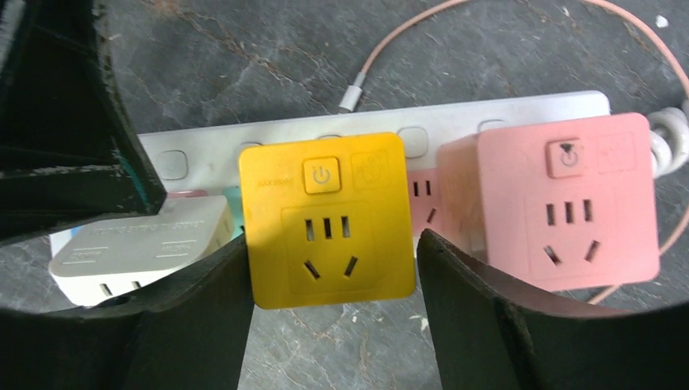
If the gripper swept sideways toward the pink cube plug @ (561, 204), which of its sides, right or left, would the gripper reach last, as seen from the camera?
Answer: right
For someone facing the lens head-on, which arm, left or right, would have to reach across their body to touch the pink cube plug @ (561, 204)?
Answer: right
